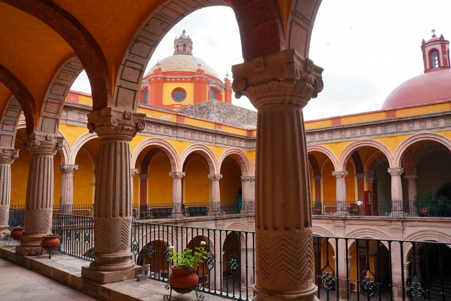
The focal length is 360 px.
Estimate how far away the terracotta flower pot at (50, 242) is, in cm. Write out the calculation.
Edge pixels: (40, 243), (60, 243)
Real span ≈ 34.6 cm
Span in the image = 60 - 40 = 20 px
Depth = focal length × real span / span in the image = 360 × 34.6 / 20 = 622.8 cm
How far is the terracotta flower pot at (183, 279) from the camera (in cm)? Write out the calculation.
Edge pixels: (168, 279), (198, 279)
Real span ≈ 31.8 cm
Span in the image = 198 - 168 = 30 px
Depth = focal length × real span / span in the image = 360 × 31.8 / 30 = 381.6 cm
